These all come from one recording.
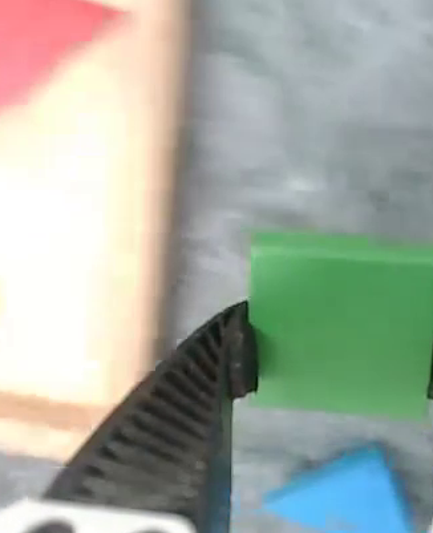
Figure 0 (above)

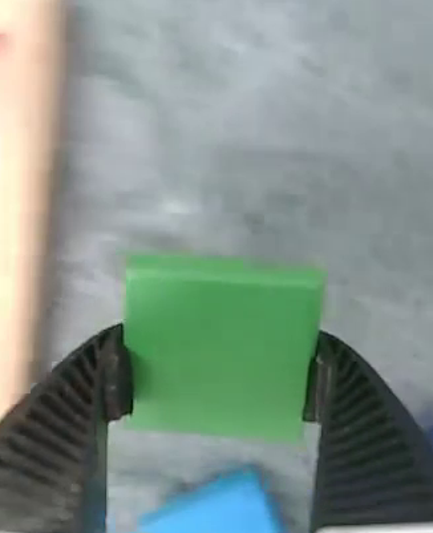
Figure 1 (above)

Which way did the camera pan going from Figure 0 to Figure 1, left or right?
right
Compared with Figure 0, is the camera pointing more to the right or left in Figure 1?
right
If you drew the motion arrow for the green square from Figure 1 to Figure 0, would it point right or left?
right
